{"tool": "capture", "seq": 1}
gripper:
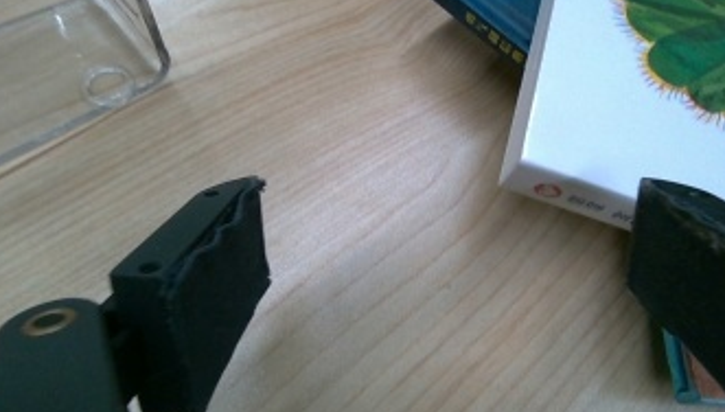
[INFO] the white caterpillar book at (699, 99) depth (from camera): 11.6 cm
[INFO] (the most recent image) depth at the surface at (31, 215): 13.9 cm
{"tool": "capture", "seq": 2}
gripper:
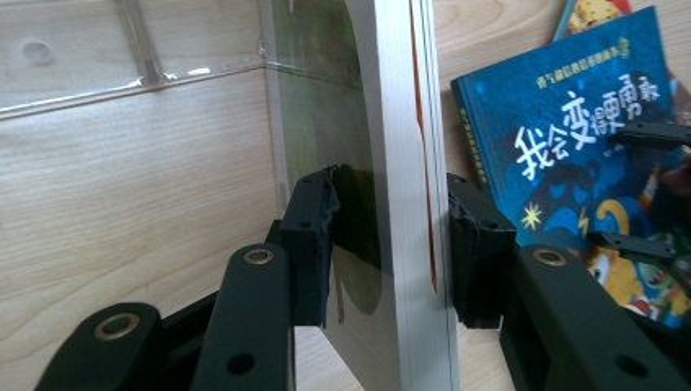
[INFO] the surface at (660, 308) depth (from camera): 29.1 cm
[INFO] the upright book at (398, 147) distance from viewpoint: 8.2 cm
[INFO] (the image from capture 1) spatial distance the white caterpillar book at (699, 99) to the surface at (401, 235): 8.8 cm
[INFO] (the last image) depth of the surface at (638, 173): 27.7 cm
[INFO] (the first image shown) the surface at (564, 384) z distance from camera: 13.0 cm
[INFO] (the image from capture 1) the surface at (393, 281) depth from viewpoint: 13.8 cm
